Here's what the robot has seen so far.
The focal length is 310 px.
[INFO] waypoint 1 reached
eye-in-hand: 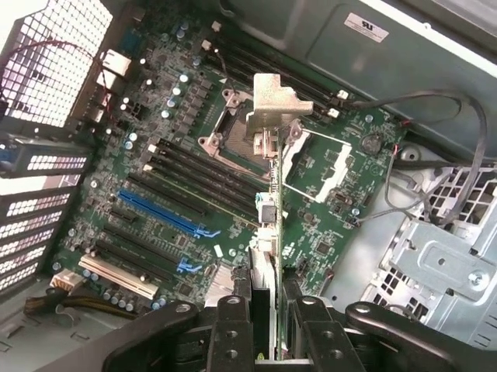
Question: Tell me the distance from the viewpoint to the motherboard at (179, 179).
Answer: 32.3 centimetres

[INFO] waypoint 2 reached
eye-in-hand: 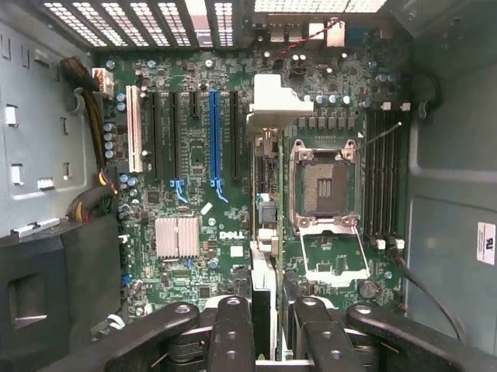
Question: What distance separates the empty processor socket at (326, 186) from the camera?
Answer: 32.9 centimetres

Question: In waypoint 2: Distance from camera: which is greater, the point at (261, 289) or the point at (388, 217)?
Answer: The point at (388, 217)

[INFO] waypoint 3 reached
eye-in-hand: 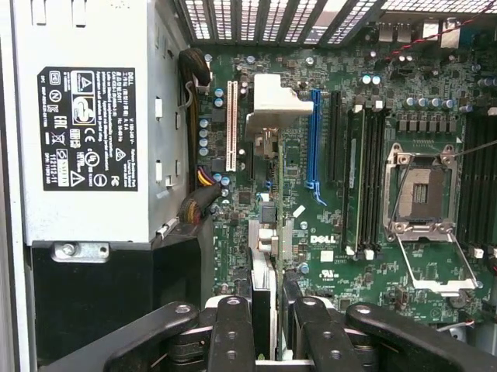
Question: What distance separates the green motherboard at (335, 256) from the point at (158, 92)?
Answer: 23.8 centimetres

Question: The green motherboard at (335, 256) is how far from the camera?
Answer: 32.2 centimetres

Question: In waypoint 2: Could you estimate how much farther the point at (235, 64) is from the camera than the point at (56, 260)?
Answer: 10.8 centimetres

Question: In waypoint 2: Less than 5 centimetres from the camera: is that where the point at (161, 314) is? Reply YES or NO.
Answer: NO

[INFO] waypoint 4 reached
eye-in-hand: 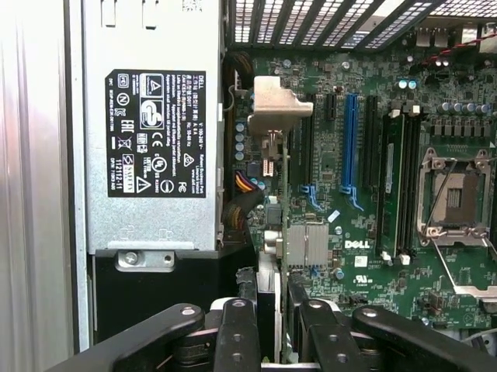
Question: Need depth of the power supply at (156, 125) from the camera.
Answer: 15.5 centimetres

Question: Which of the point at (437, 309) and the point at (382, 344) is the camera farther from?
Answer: The point at (437, 309)

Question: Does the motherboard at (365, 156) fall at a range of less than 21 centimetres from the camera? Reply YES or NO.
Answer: NO

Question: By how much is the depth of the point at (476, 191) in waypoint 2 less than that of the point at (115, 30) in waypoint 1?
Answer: 4.7 centimetres

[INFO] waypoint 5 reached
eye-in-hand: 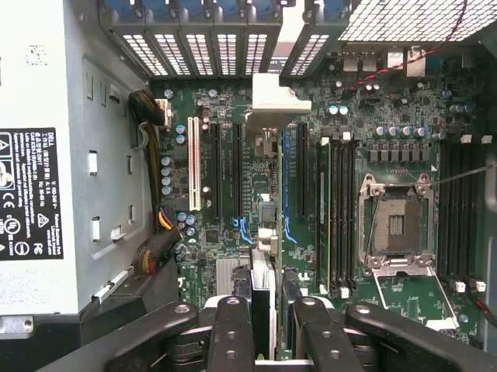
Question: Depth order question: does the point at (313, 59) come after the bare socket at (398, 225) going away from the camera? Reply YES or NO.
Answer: NO

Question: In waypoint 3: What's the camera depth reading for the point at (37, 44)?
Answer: 15.5 centimetres

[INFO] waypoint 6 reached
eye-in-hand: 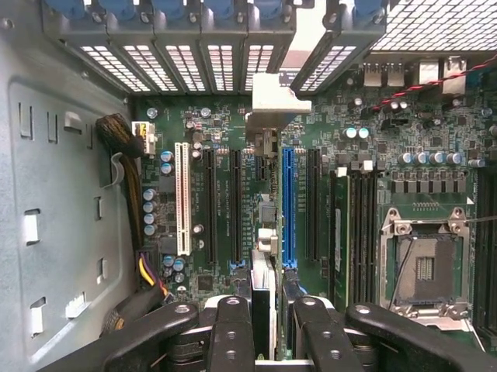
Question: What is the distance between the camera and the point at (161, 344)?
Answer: 9.0 centimetres

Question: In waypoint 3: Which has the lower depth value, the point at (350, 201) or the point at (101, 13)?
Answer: The point at (101, 13)

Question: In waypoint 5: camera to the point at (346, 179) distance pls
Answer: 29.6 centimetres

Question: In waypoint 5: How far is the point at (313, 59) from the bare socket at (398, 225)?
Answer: 18.1 centimetres

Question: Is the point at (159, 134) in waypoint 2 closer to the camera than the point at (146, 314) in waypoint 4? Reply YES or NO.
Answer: NO

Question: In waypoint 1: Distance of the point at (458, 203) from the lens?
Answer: 25.5 centimetres

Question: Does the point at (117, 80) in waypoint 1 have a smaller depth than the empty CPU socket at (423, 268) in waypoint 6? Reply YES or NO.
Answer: NO

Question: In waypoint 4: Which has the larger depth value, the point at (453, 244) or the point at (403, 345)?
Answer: The point at (453, 244)

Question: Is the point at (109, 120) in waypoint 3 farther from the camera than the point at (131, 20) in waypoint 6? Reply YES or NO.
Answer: YES

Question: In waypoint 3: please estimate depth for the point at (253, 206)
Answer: 31.4 centimetres

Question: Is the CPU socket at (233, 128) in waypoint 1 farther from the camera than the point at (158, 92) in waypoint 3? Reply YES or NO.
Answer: YES

